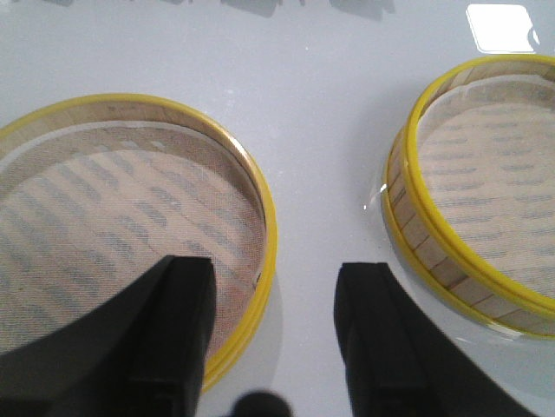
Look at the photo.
<question>Give the 3D distance separating the white table at column 320, row 130 and the spot at column 496, row 214.</question>
<answer>160 mm</answer>
<question>What's the 3D distance the spot at column 456, row 138 to the spot at column 451, row 329?</question>
<answer>151 mm</answer>
<question>Depth to the white table at column 320, row 130, please.</question>
<answer>390 mm</answer>
<question>Which one is less deep in the scene, the spot at column 456, row 138 or the spot at column 264, row 268?</question>
<answer>the spot at column 264, row 268</answer>
<question>Is the spot at column 496, row 214 more in the foreground than the spot at column 171, row 58? (Y/N)</question>
<answer>Y</answer>
<question>What distance is the spot at column 451, row 329 from the camera at?</question>
<answer>313 mm</answer>
